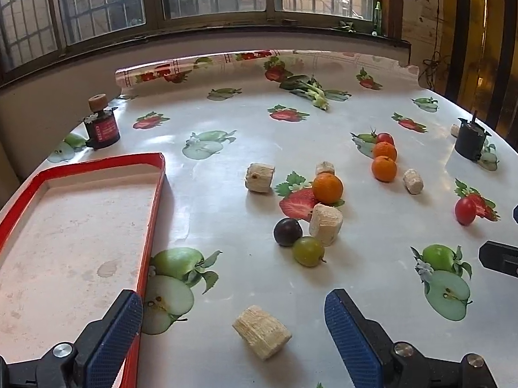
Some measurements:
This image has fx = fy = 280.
Claim one: the green grape at pixel (307, 250) sits left of the cork lid. Claim two: the green grape at pixel (307, 250) sits right of the cork lid. Which claim is true, the second claim or the first claim? Answer: The second claim
Which should a helper touch first if told to work through the objects from right to left in this photo, the green grape at pixel (307, 250) or the cork lid? Answer: The green grape
Would a line sliding down from the top of the photo reach the cork lid before the green grape at pixel (307, 250)? Answer: Yes
Lowering the maximum range of a depth filter until one of the green grape at pixel (307, 250) or the cork lid is dropped, which goes first? Answer: The cork lid
With a gradient filter shading the upper part of the frame, which of the green grape at pixel (307, 250) or the cork lid receives heavier shading? Answer: The cork lid
